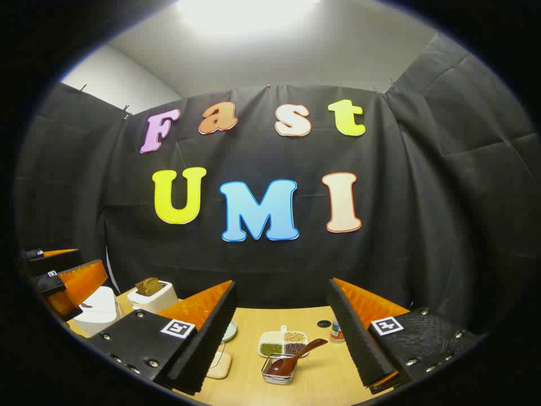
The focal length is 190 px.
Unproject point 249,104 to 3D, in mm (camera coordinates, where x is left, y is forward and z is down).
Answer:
(128, 915, -648)

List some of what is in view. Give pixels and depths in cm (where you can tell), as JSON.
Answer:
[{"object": "small clear holder", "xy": [279, 372]}, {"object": "wooden spoon", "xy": [296, 356]}, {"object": "rice cooker", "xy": [96, 309]}, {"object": "small bottle", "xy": [336, 331], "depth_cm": 38.2}]

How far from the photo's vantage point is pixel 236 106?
91.3 cm

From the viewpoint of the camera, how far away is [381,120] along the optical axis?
2.844 feet

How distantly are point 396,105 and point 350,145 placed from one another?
1.698 feet

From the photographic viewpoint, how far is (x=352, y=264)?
30.51 inches

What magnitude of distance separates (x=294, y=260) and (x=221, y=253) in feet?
1.14

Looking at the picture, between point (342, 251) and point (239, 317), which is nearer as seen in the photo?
point (239, 317)

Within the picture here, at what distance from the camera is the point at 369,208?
0.80 m

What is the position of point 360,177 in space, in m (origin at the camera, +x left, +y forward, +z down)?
(-0.453, 0.835, -0.146)

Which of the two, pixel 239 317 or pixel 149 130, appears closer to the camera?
pixel 239 317

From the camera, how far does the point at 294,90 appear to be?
94.8 cm

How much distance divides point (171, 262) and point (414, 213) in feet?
4.18

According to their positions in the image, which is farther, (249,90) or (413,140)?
(249,90)

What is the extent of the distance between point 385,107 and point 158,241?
1.66 metres

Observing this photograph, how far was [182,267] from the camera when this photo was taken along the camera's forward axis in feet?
2.67

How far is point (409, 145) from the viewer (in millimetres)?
756

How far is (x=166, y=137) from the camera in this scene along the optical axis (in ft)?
2.88
